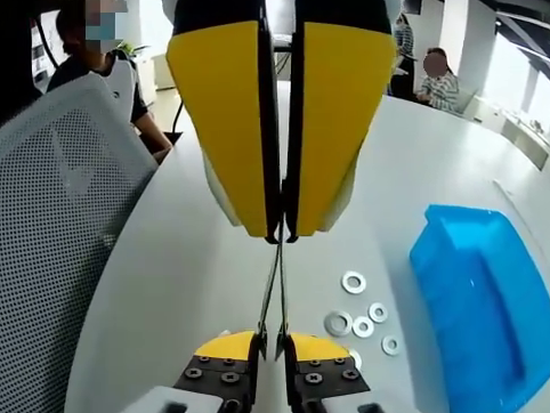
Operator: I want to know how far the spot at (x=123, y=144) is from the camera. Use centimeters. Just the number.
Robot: 23.8
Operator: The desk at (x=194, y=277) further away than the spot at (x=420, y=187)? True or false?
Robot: false
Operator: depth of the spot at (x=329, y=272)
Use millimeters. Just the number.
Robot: 177
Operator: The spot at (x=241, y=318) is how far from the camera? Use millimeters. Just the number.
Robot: 145
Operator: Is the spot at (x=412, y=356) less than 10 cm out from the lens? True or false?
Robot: false
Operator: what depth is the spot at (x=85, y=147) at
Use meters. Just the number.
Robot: 0.188
